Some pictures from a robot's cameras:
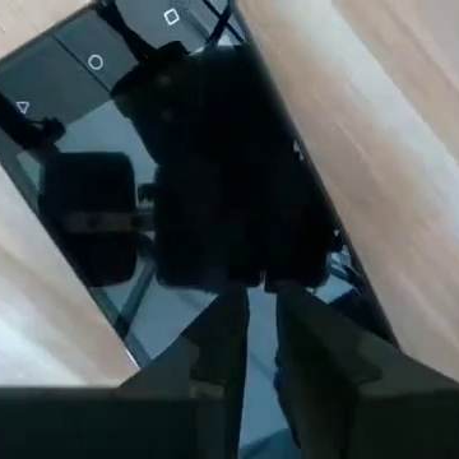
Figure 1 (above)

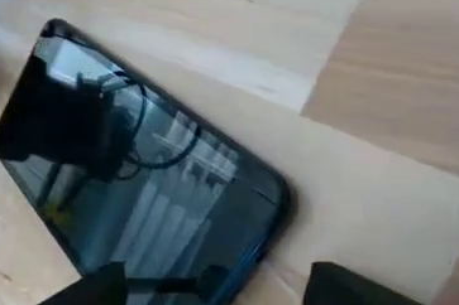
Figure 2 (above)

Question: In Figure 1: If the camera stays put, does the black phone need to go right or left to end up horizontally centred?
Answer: right

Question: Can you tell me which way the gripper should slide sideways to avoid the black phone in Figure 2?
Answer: right

